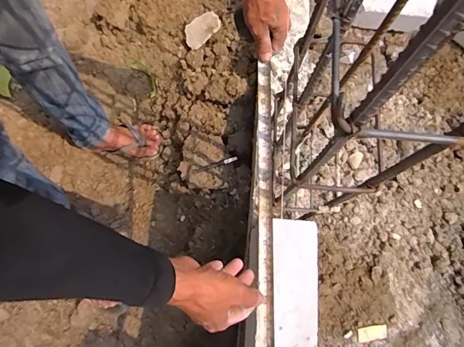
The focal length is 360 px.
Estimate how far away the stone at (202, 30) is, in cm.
114.3
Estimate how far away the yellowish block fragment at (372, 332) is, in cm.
79.5
